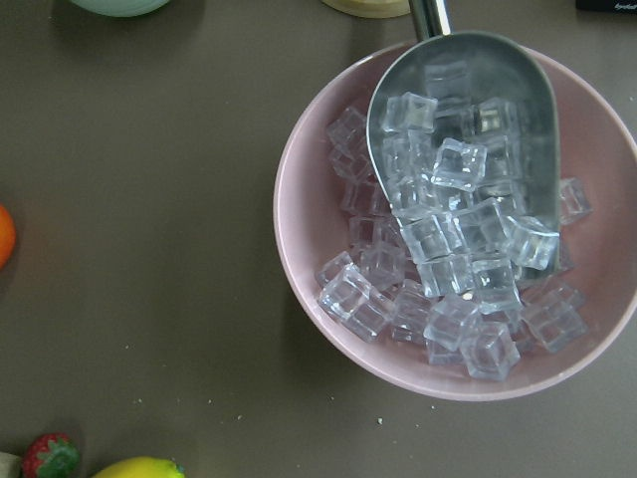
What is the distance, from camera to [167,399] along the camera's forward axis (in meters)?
0.33

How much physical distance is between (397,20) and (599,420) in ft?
1.06

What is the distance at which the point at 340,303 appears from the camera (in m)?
0.24

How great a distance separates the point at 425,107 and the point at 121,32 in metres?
0.29

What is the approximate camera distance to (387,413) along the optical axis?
1.023 feet

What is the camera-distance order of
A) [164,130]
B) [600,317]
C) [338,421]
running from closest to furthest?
[600,317]
[338,421]
[164,130]

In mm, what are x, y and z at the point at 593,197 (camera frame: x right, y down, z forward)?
(152, -22, 254)

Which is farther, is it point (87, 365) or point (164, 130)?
point (164, 130)

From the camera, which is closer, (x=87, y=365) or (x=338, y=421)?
(x=338, y=421)

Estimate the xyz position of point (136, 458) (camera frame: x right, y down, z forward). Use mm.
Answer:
(-119, 144, 300)

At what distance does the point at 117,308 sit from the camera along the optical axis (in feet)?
1.12

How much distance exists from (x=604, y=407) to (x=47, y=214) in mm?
426

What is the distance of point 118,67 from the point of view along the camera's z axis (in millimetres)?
382

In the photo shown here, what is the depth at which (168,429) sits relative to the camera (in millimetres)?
322

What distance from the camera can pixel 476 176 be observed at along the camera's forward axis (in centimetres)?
24.2

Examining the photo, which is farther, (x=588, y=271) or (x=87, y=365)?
(x=87, y=365)

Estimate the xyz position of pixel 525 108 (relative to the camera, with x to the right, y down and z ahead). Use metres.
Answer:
(0.105, -0.066, 0.235)

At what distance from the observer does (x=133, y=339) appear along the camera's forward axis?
0.34 m

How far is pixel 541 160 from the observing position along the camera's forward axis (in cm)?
23.2

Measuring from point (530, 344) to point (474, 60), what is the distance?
15.1cm

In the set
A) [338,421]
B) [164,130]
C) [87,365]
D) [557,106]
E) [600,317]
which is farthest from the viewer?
[164,130]

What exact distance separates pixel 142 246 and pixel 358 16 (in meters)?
0.25

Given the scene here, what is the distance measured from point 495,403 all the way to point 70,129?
15.08 inches
